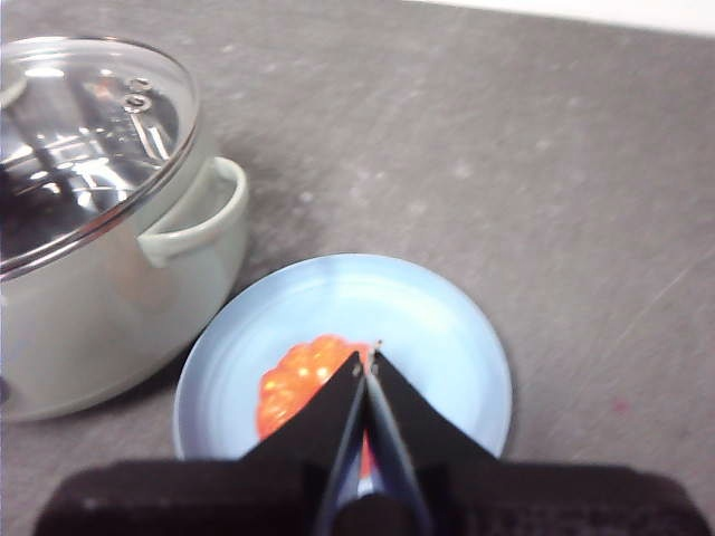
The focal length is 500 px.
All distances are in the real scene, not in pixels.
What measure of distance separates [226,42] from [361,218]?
37.7 cm

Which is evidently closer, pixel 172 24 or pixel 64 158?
pixel 64 158

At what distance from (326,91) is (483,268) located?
299 mm

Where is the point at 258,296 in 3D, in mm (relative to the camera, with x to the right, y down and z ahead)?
(-76, 21, 356)

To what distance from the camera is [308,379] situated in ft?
0.892

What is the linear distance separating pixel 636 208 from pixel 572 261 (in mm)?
87

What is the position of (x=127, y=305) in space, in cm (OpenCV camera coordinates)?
(-12.8, 2.1, 27.1)

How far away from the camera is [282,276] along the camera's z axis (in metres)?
0.362

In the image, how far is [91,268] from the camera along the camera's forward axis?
0.805 ft

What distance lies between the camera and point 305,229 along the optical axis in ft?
1.396

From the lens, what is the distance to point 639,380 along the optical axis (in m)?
0.322

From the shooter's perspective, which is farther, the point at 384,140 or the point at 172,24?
the point at 172,24

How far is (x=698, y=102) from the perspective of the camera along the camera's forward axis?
51.6cm

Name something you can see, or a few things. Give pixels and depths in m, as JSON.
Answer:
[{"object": "pumpkin", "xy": [296, 380], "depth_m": 0.272}]

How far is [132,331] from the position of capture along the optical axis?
0.283m

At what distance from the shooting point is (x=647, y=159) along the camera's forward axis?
1.515 ft

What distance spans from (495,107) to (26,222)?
441mm

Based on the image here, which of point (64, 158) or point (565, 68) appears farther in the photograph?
point (565, 68)
